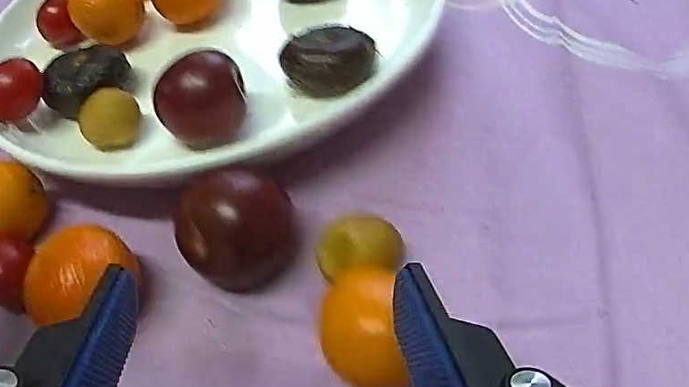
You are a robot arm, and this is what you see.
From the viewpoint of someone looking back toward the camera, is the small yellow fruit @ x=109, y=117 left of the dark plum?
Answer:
no
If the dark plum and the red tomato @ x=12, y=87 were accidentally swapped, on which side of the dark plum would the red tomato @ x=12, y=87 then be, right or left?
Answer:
right
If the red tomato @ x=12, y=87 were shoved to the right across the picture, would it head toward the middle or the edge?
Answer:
the middle
